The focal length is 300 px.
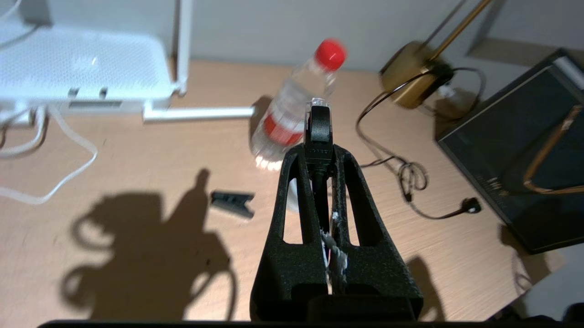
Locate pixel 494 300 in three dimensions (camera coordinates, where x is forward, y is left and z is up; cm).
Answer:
(52.8, -36.4, -24.3)

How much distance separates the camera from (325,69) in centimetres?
33.0

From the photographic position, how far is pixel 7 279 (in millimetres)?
288

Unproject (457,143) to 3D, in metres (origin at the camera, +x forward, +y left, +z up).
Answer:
(0.662, -0.370, 0.053)

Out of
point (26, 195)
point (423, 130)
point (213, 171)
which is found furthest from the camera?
point (423, 130)

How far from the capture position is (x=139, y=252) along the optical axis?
34.4 centimetres

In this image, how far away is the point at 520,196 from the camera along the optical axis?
0.618 meters

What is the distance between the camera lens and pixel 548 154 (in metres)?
0.556

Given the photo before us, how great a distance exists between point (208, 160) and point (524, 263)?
67.8cm

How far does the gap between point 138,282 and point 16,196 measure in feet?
0.532

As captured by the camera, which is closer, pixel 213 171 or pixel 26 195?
pixel 26 195

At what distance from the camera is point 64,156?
358 millimetres

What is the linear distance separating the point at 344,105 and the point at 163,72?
1.173 ft

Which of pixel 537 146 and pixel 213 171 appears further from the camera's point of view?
pixel 537 146

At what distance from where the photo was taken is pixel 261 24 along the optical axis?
50.6 centimetres

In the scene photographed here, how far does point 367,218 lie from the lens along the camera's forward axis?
95mm

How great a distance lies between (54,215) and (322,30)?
513mm

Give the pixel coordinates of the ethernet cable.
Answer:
(319,129)
